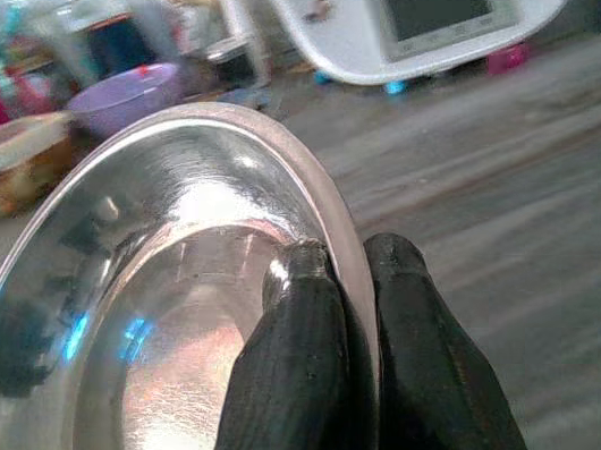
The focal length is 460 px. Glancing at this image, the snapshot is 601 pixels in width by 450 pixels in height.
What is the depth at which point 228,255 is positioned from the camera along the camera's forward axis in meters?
0.146

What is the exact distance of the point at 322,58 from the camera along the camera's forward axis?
0.433 meters

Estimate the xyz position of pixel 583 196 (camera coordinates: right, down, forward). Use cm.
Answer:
(14.7, -1.5, 23.4)

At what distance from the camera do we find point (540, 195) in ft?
0.805

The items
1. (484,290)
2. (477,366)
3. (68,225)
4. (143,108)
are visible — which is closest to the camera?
(477,366)

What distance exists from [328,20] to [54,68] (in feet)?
1.392

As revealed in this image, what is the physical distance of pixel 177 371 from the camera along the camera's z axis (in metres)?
0.141

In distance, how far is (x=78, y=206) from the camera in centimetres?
15.5

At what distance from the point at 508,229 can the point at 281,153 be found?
169 millimetres

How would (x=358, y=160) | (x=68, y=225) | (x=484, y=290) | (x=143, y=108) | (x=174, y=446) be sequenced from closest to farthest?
1. (x=174, y=446)
2. (x=68, y=225)
3. (x=484, y=290)
4. (x=358, y=160)
5. (x=143, y=108)

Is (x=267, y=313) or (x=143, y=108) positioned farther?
(x=143, y=108)

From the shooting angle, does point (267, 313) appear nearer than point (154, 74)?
Yes

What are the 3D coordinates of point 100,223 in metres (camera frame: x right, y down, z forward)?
(-0.069, 0.000, 0.160)

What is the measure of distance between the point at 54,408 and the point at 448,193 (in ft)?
0.736

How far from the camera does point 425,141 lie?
34.3cm

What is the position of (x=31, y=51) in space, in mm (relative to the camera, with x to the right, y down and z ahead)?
(-363, -234, 627)

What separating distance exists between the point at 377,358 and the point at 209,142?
85 millimetres

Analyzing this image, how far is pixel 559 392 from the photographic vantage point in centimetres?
15.3

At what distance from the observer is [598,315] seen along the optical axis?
17.3cm

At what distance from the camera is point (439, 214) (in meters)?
0.259

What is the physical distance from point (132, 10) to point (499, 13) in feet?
1.578

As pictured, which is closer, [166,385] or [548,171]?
[166,385]

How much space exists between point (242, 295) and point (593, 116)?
0.923 feet
